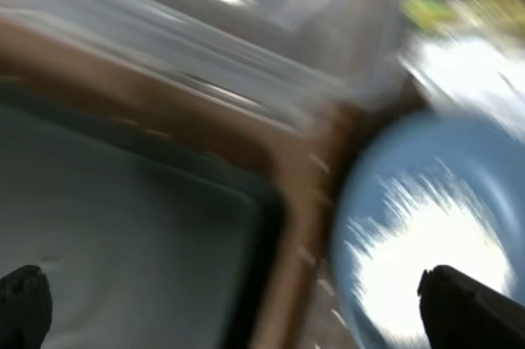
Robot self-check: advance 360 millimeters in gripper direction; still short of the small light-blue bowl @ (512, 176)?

No

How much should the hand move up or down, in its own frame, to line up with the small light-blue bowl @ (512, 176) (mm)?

96 millimeters down

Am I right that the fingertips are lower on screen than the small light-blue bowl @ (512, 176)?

Yes

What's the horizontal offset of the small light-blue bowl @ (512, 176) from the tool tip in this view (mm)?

213 millimeters to the right

